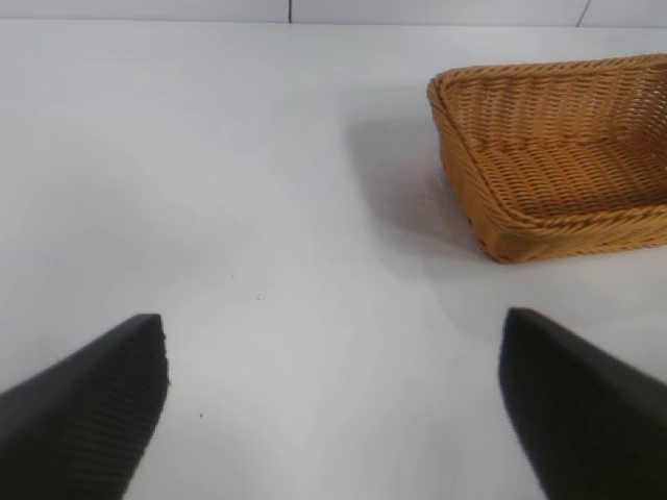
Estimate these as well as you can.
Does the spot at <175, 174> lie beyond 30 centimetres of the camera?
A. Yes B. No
A
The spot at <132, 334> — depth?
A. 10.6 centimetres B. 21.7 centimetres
A
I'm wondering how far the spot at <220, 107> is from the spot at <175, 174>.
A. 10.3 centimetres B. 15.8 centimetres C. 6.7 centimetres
A
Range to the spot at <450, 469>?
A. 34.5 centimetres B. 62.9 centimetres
A
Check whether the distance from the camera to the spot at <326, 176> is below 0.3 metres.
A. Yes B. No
B
